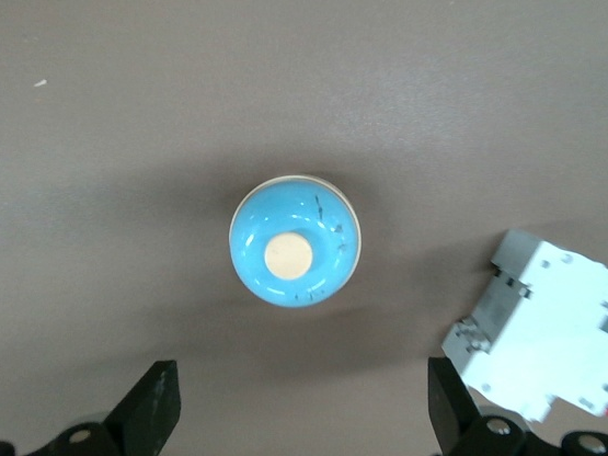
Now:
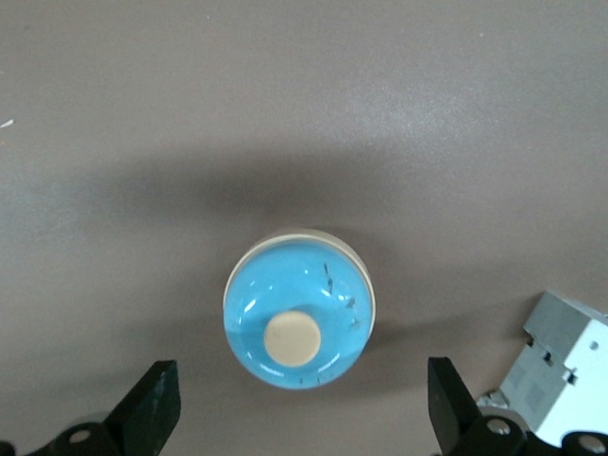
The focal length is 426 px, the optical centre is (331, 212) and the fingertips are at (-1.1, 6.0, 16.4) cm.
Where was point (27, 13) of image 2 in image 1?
out of view
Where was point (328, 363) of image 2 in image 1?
[319, 282]
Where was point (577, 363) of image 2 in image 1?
[531, 279]
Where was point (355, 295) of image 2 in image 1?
[342, 222]
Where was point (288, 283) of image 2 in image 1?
[283, 213]
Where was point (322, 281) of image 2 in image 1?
[314, 209]
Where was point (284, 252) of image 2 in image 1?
[279, 188]
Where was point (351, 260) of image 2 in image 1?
[338, 196]
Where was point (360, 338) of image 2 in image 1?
[348, 259]
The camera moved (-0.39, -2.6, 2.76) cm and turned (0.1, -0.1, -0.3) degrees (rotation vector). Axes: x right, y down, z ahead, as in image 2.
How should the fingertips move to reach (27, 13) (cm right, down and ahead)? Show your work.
Same point in image 1: out of view, so can't triangulate
Depth ≈ 17.3 cm
Right of the camera ≈ -12.5 cm
Down from the camera ≈ -8.2 cm
From the fingertips = (right, down, depth) - fingertips = (-12.5, -8.2, 17.3) - (-1.1, 6.0, 16.4) = (-11.4, -14.2, 0.9) cm
Would the fingertips close on that exact spot? no
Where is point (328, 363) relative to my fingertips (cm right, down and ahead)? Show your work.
Same point in image 1: (319, 282)
Lens distortion: small
With the camera's turn undone = (319, 282) rotated by (-0.1, 0.1, 0.3) degrees = (319, 283)
Shift in y = 283 - 363 = -80 px
Pixels from centre = 283 - 212 = 71 px
Depth = (focal length * move down - pixels from centre * move ahead) / shift = (426 * (-2.6) - 71 * 2.76) / (-80) = (-1107.6 - 195.96) / (-80) = -1303.56 / (-80) = 16.3 cm
Right of the camera = (x - centre x) * depth / focal length = (328 - 331) * 16.3 / 426 = -0.1 cm
Down from the camera = (y - centre y) * depth / focal length = (363 - 212) * 16.3 / 426 = 5.8 cm
From the fingertips = (right, down, depth) - fingertips = (-0.1, 5.8, 16.3) - (-1.1, 6.0, 16.4) = (1.0, -0.2, -0.1) cm
Would the fingertips close on that exact spot? yes
